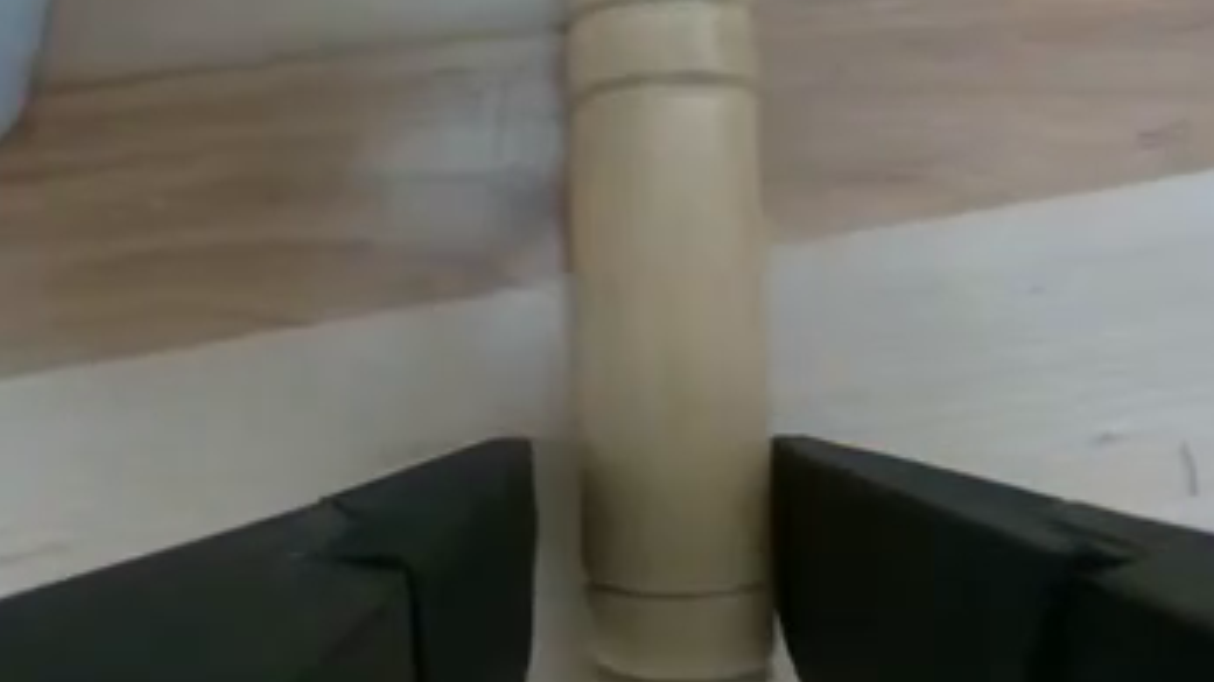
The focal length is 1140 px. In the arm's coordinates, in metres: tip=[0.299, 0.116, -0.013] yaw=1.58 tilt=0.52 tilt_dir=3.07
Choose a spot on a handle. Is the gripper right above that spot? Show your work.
Handle: at (666, 183)
Going straight down, the gripper lands at: (653, 495)
Offset right in the picture ≈ -0.001 m
Offset up in the picture ≈ 0.027 m
Picture right, in the arm's axes = (cos(yaw), sin(yaw)) = (cos(1.58), sin(1.58)) = (-0.009, 1.000)
Picture up, in the arm's axes = (-sin(yaw), cos(yaw)) = (-1.000, -0.009)
Move = offset right × picture right + offset up × picture up = -0.001 × (-0.009, 1.000) + 0.027 × (-1.000, -0.009) = (-0.027, -0.001) m
Goal = tip + move = (0.299, 0.116) + (-0.027, -0.001) = (0.272, 0.115) m
Length of the move = √((-0.027)² + (-0.001)²) = 0.027 m
Lined up (within 0.02 m)? 0.027 ≥ 0.02, so no
